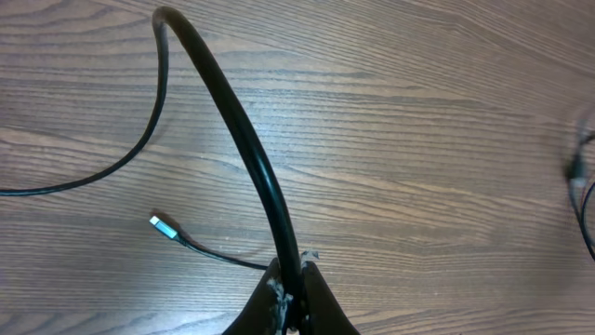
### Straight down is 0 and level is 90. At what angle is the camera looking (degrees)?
17

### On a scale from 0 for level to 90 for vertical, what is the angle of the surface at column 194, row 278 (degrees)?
0

